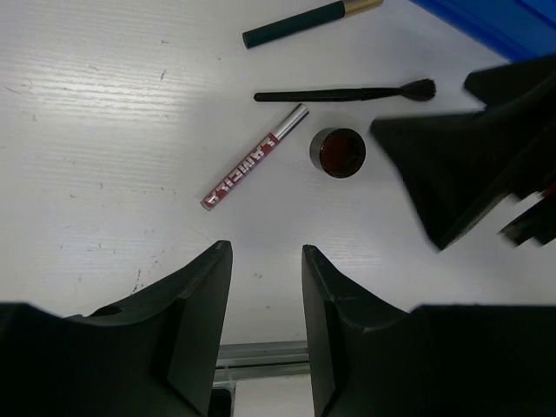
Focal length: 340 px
Between the spot at pixel 233,404 and the spot at pixel 211,340, what's closest to the camera?
Answer: the spot at pixel 211,340
Tell me how far it is between the spot at pixel 211,340 and the spot at pixel 248,148. [millimetres]
Answer: 232mm
depth from camera for the spot at pixel 17,215
[millimetres]
Answer: 292mm
